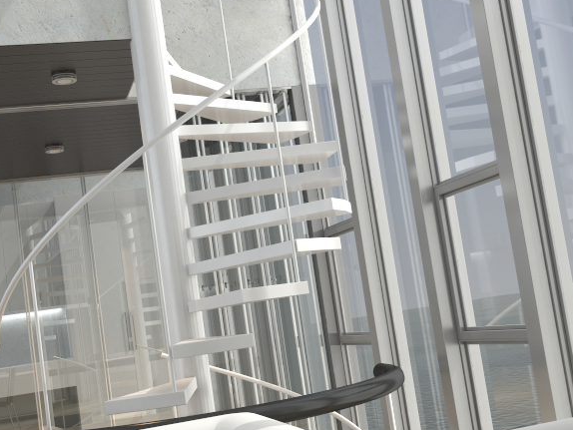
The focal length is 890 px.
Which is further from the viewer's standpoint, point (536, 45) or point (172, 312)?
point (172, 312)

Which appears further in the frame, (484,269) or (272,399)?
(272,399)

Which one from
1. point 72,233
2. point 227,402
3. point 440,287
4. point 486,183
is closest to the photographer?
point 486,183

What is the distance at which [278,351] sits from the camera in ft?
20.6

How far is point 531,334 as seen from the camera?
3.80 m

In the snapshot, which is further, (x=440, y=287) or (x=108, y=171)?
(x=108, y=171)

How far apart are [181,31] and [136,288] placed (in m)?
3.22

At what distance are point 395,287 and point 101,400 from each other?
13.7 feet

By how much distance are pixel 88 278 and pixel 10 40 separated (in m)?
4.21

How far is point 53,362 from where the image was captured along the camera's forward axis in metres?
8.40

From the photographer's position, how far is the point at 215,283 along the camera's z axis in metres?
6.20

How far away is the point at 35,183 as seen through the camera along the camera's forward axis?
8592mm

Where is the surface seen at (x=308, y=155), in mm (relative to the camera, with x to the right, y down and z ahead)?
(129, -345, 5104)

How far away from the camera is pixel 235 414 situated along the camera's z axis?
133 inches

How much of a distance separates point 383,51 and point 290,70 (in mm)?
1458

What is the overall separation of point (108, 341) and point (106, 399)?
554mm

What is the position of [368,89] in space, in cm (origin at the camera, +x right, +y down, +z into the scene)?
(51, -77, 546)

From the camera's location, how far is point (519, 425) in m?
4.19

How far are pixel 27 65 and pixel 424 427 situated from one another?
3.14 metres

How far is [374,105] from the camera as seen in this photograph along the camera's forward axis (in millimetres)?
5401

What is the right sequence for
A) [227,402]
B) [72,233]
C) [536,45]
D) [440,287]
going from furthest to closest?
[72,233]
[227,402]
[440,287]
[536,45]

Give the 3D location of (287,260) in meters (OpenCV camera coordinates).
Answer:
(0.01, 0.33, 6.41)

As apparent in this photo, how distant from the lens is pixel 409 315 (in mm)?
5244
